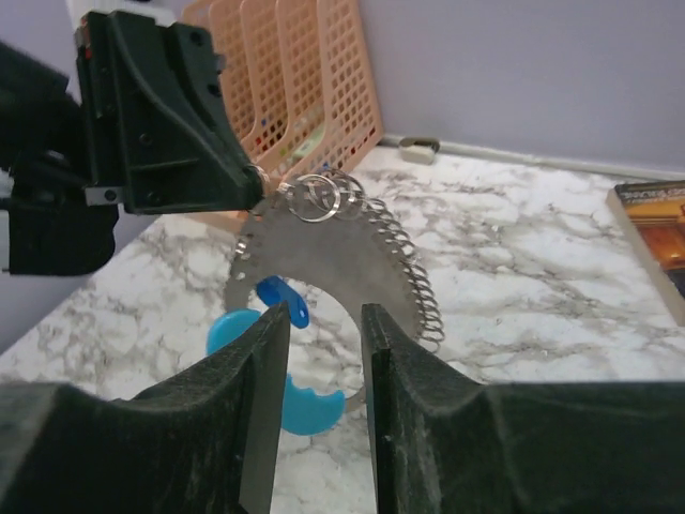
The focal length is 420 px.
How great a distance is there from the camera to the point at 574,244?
51.4 centimetres

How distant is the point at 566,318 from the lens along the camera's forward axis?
1.473 feet

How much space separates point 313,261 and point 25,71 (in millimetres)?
196

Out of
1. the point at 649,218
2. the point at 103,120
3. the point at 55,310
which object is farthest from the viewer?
the point at 55,310

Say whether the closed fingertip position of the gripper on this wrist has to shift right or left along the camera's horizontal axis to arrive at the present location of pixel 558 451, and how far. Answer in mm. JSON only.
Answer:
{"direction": "right", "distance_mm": 23}

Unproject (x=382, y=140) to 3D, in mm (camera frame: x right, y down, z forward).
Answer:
(71, -221, 789)

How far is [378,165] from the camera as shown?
0.738 metres

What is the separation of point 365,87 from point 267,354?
27.37 inches

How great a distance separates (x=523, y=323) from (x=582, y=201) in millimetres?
217

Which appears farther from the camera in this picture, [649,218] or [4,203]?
[649,218]

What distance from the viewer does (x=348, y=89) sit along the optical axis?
686mm

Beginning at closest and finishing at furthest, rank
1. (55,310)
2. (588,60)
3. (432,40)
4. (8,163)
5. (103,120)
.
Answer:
1. (103,120)
2. (8,163)
3. (588,60)
4. (432,40)
5. (55,310)

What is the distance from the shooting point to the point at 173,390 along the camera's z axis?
73 mm

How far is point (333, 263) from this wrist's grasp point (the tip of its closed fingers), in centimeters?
6.9

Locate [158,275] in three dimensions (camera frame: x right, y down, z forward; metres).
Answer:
(-0.300, 0.027, 0.680)

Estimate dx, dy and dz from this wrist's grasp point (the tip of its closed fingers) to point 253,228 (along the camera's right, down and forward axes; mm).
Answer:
(-35, -32, 44)

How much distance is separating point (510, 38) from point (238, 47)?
46.5 cm

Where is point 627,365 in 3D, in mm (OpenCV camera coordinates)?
(272, 102, 399)

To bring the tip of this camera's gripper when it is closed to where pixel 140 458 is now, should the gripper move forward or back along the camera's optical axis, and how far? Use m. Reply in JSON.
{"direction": "back", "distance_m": 0.106}

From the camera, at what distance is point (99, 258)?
312mm

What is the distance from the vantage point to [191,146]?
0.656 feet

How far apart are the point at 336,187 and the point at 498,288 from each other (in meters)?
0.357

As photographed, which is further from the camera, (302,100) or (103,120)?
(302,100)

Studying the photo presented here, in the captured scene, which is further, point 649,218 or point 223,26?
point 223,26

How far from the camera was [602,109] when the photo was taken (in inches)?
22.09

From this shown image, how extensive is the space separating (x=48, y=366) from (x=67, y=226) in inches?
17.00

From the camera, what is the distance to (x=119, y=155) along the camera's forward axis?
224 millimetres
